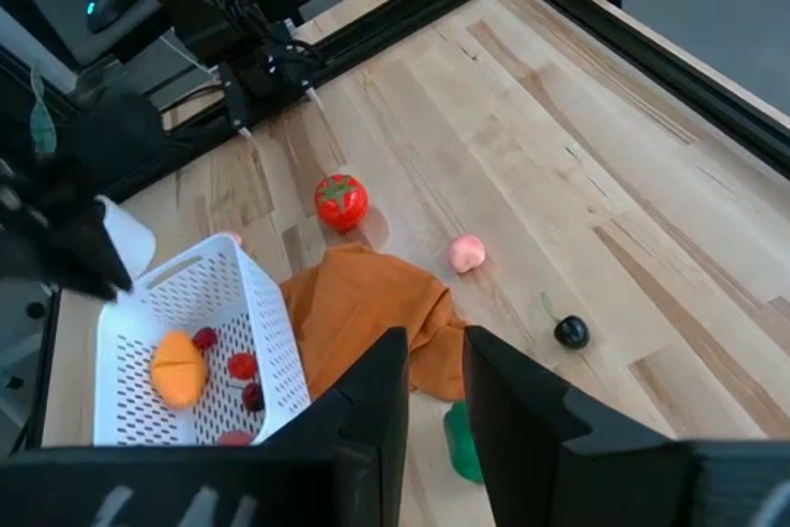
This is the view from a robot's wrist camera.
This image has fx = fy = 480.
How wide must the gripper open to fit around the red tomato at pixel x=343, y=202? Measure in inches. 2.1 in
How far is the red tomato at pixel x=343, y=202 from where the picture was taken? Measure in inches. 18.3 in
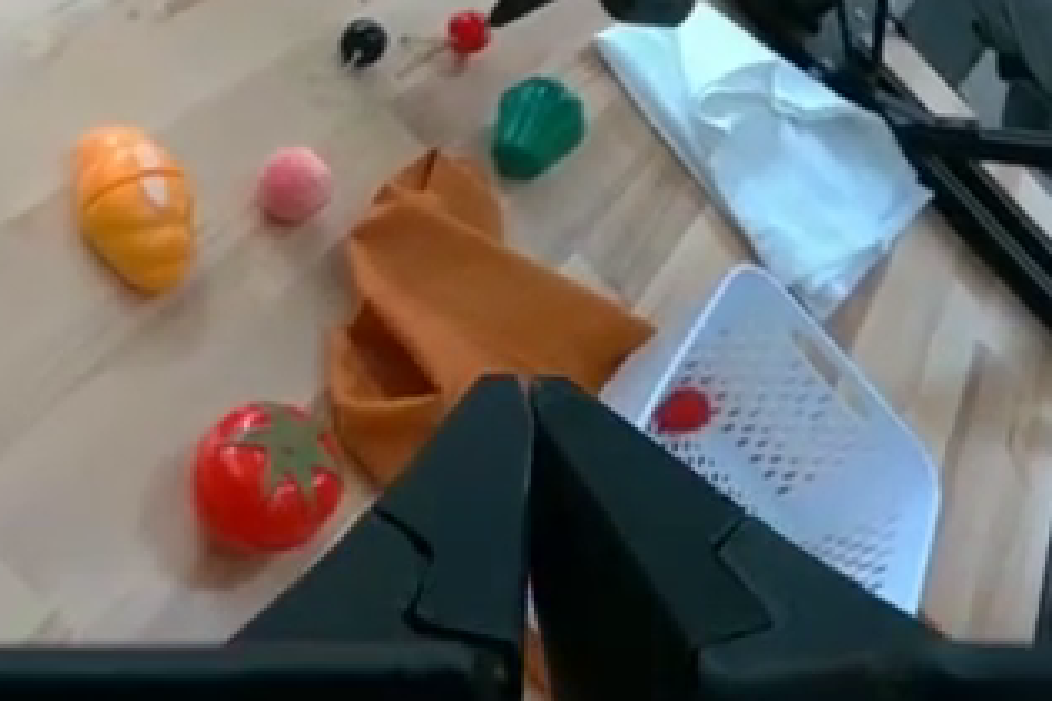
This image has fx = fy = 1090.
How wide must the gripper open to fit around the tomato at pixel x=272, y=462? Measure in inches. 2.0 in
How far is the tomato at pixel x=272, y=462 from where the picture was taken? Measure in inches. 14.8 in
